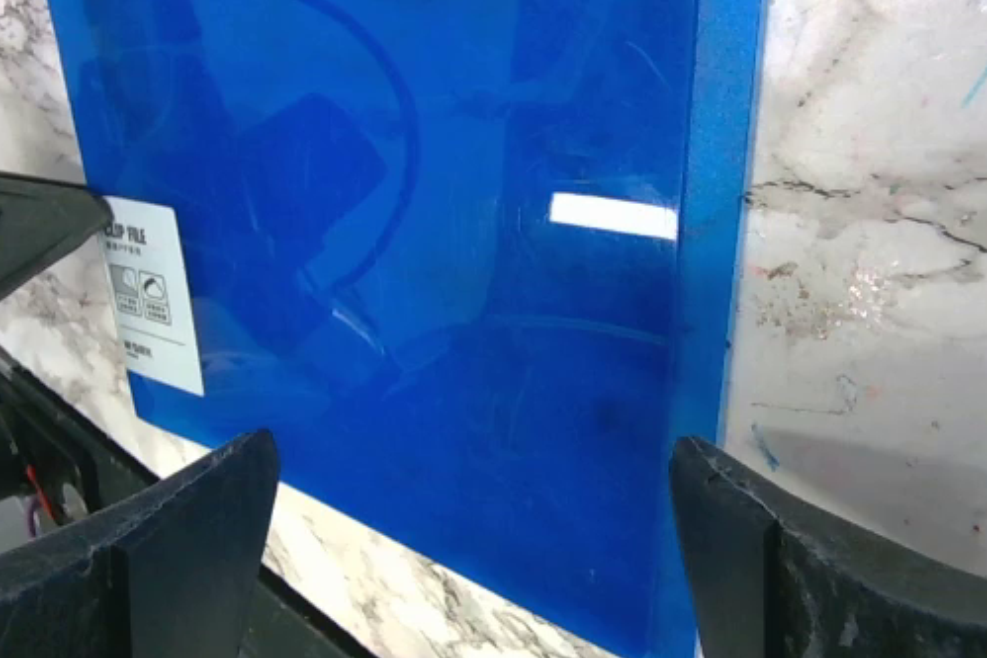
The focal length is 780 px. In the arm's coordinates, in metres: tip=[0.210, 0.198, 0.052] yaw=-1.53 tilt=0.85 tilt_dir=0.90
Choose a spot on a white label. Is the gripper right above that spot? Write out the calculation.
White label: pixel (141, 246)
Going straight down, the gripper lands at: (592, 388)
Offset right in the picture ≈ -0.200 m
Offset up in the picture ≈ 0.008 m
Picture right, in the arm's axes = (cos(yaw), sin(yaw)) = (cos(-1.53), sin(-1.53)) = (0.041, -0.999)
Picture up, in the arm's axes = (-sin(yaw), cos(yaw)) = (0.999, 0.041)
Move = offset right × picture right + offset up × picture up = -0.200 × (0.041, -0.999) + 0.008 × (0.999, 0.041) = (0.000, 0.200) m
New position = tip + move = (0.210, 0.198) + (0.000, 0.200) = (0.210, 0.398) m
Distance to move = √(0.000² + 0.200²) = 0.200 m
Lined up (within 0.02 m)? 0.200 ≥ 0.02, so no
